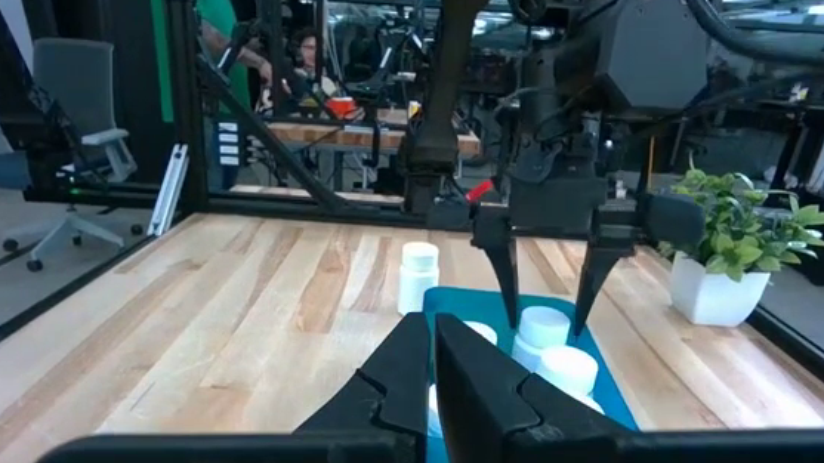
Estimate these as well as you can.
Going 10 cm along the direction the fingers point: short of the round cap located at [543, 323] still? yes
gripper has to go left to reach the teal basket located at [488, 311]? no
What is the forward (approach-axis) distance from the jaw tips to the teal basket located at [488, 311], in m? 0.28 m
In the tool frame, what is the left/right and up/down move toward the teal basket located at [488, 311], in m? 0.07 m right / 0.14 m down
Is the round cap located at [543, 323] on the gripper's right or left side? right
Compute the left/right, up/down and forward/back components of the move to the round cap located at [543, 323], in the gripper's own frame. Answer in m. 0.08 m right / 0.09 m down / 0.17 m forward
